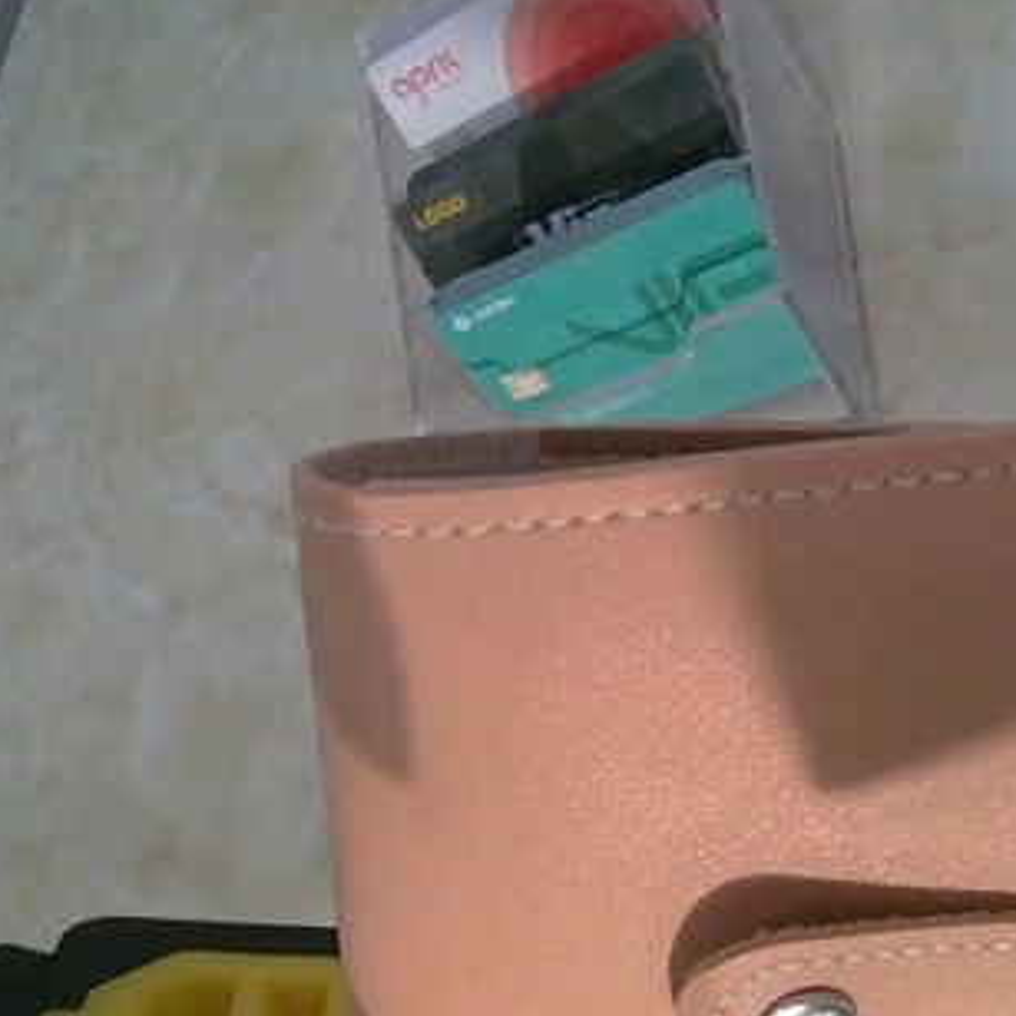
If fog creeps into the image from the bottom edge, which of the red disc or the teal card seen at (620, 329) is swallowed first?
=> the teal card
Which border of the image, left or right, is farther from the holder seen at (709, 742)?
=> left
